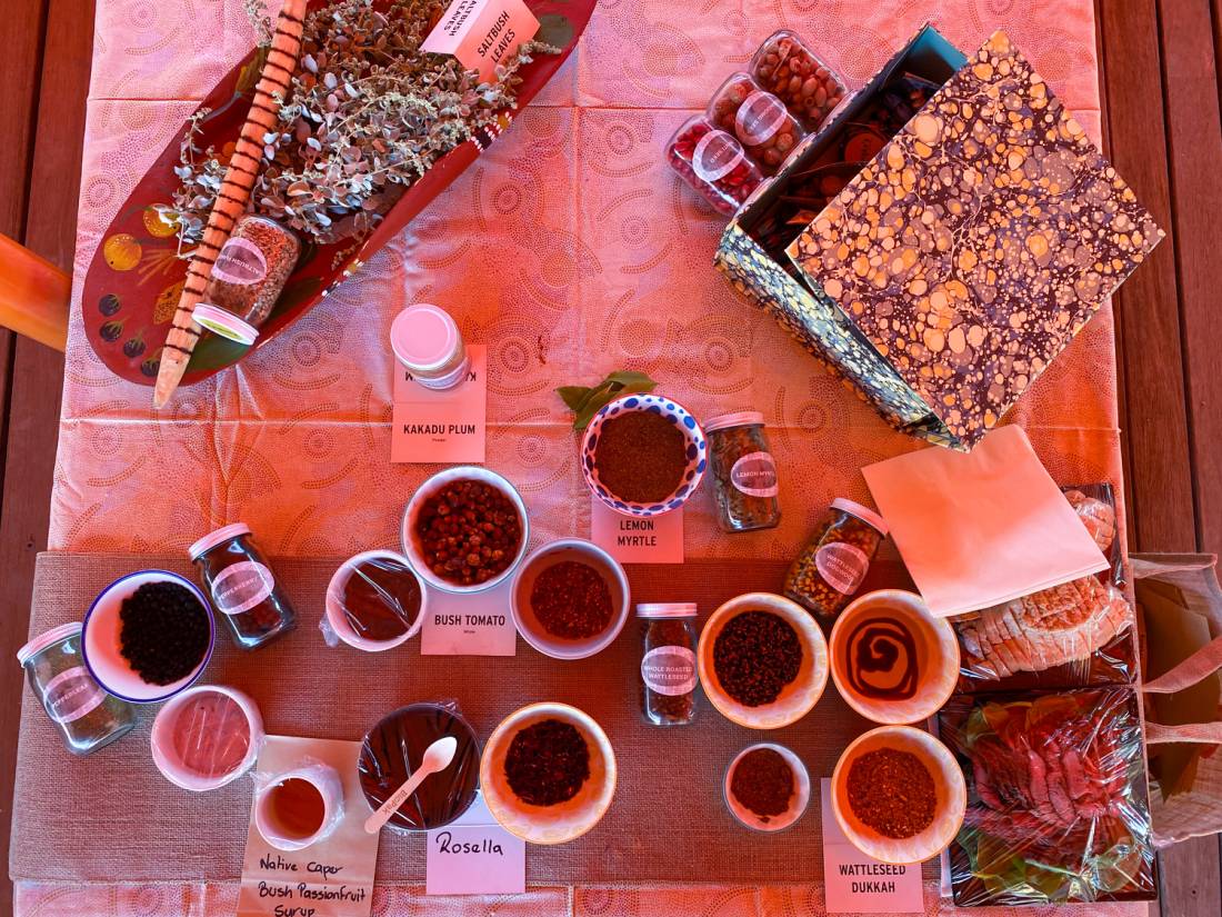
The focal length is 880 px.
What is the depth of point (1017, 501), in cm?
71.6
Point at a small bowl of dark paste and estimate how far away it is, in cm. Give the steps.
Pixel: (548, 773)
Edges: (544, 843), (552, 704)
Size in pixels = √((552 − 544)² + (843 − 704)²) = 139 px
Physical size ≈ 10.5 cm
Depth = focal length × physical size / size in pixels = 880 × 10.5 / 139 = 66.5 cm
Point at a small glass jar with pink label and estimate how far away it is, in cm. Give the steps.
Pixel: (242, 587)
Edges: (212, 532), (272, 639)
Size in pixels = √((272 − 212)² + (639 − 532)²) = 123 px
Physical size ≈ 9.7 cm
Depth = focal length × physical size / size in pixels = 880 × 9.7 / 123 = 69.4 cm
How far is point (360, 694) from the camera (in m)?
0.711
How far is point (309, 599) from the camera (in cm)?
72.1
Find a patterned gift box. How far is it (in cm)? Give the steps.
Pixel: (951, 246)
Edges: (827, 364), (1075, 121)
Size in pixels = √((1075 − 827)² + (364 − 121)²) = 347 px
Physical size ≈ 25.0 cm
Depth = focal length × physical size / size in pixels = 880 × 25.0 / 347 = 63.4 cm
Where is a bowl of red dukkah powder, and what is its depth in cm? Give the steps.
Pixel: (899, 795)
Edges: (860, 735), (938, 854)
Size in pixels = √((938 − 860)² + (854 − 735)²) = 142 px
Physical size ≈ 10.8 cm
Depth = focal length × physical size / size in pixels = 880 × 10.8 / 142 = 66.9 cm
